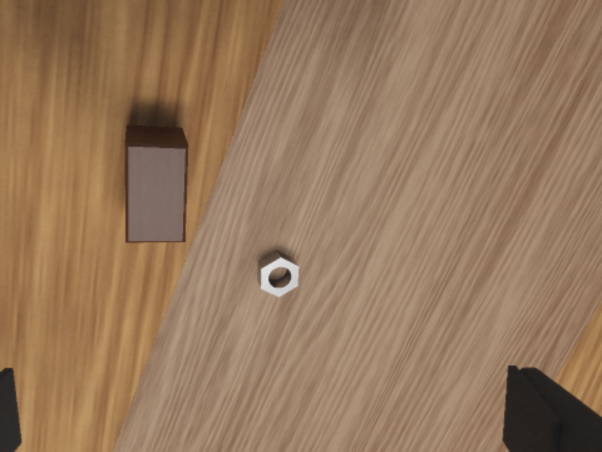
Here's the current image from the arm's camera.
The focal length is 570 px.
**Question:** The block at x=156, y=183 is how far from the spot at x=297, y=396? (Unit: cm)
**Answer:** 16.5

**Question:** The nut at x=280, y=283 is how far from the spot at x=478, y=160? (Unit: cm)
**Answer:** 12.6

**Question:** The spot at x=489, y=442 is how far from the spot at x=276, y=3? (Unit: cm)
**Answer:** 31.8

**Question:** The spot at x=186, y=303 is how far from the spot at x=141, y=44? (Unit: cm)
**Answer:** 12.7

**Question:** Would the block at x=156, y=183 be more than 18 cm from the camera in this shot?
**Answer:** Yes.

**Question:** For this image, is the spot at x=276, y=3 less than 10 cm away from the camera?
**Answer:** No.

